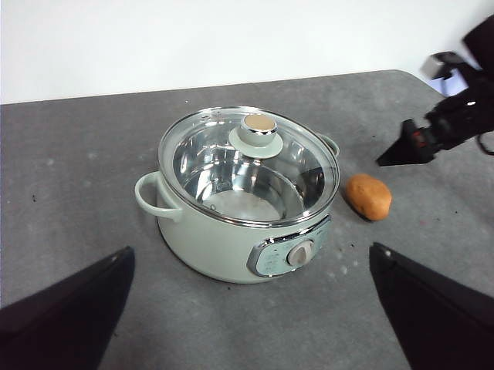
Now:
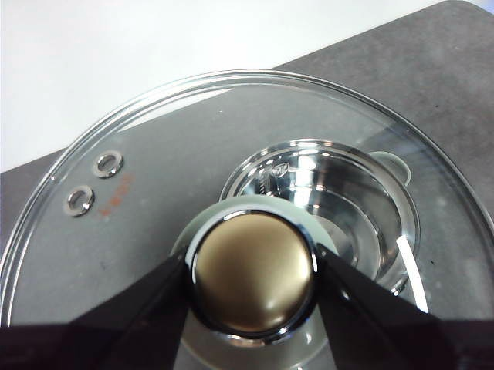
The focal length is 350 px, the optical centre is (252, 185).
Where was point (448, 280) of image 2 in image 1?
[366, 265]
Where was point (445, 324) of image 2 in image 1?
on the gripper
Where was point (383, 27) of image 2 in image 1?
[339, 76]
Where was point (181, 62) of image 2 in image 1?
[157, 49]
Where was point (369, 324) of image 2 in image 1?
on the gripper
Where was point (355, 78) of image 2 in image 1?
[310, 105]
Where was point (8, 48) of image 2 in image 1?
out of view
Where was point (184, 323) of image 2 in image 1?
on the gripper
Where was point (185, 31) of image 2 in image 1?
[167, 23]
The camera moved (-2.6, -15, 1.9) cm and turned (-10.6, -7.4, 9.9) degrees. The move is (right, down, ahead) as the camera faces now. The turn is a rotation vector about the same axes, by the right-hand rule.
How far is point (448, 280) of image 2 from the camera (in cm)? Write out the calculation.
In image 1: (366, 265)
Lens distortion: small
With the camera's turn undone = (366, 265) rotated by (10.6, 7.4, -9.9) degrees = (423, 176)
Disparity in y = 176 - 280 = -104 px
Pixels from centre = 176 - 185 = -9 px
Depth = (focal length * move down - pixels from centre * move ahead) / disparity = (350 * (-15) - (-9) * 1.9) / (-104) = (-5250 - (-17.1)) / (-104) = -5232.9 / (-104) = 50.3 cm
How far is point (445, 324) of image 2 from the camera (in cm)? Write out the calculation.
In image 1: it moves with the camera, so can't triangulate
Depth by eye: about 5.7 cm
